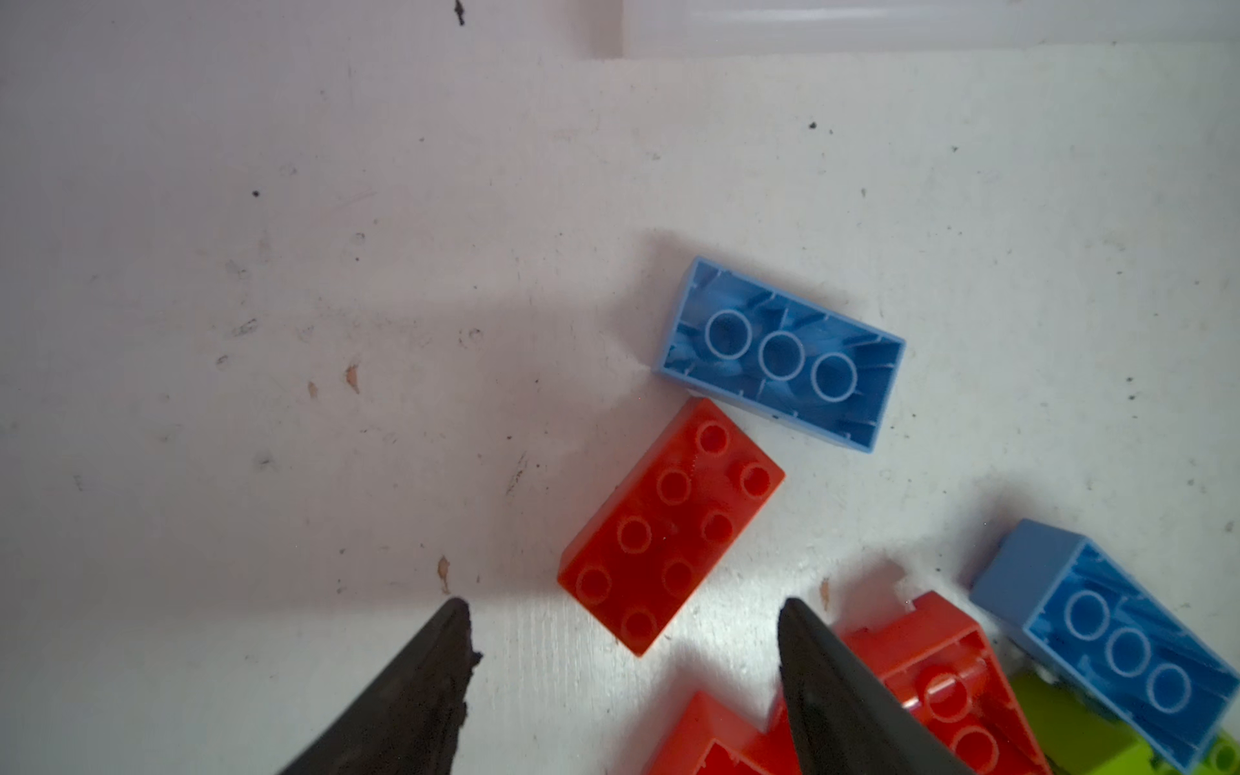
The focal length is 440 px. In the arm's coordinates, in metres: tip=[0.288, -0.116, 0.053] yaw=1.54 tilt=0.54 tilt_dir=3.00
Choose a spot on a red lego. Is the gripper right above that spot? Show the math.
Red lego: at (643, 553)
Where the gripper would land: (613, 586)
Error right in the image ≈ 0.009 m
Error up in the image ≈ 0.008 m
Image right, in the arm's axes = (cos(yaw), sin(yaw)) = (cos(1.54), sin(1.54)) = (0.031, 1.000)
Image up, in the arm's axes = (-sin(yaw), cos(yaw)) = (-1.000, 0.031)
Move = error right × image right + error up × image up = 0.009 × (0.031, 1.000) + 0.008 × (-1.000, 0.031) = (-0.008, 0.009) m
Target = tip + move = (0.288, -0.116) + (-0.008, 0.009) = (0.280, -0.107) m
Length of the move = √((-0.008)² + 0.009²) = 0.012 m
Lined up (within 0.02 m)? 0.012 < 0.02, so yes
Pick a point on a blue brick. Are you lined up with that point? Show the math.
Blue brick: at (764, 351)
Where the gripper would land: (613, 586)
Error right in the image ≈ 0.043 m
Error up in the image ≈ 0.061 m
Image right, in the arm's axes = (cos(yaw), sin(yaw)) = (cos(1.54), sin(1.54)) = (0.031, 1.000)
Image up, in the arm's axes = (-sin(yaw), cos(yaw)) = (-1.000, 0.031)
Move = error right × image right + error up × image up = 0.043 × (0.031, 1.000) + 0.061 × (-1.000, 0.031) = (-0.060, 0.045) m
Target = tip + move = (0.288, -0.116) + (-0.060, 0.045) = (0.228, -0.071) m
Length of the move = √((-0.060)² + 0.045²) = 0.075 m
Lined up (within 0.02 m)? 0.075 ≥ 0.02, so no
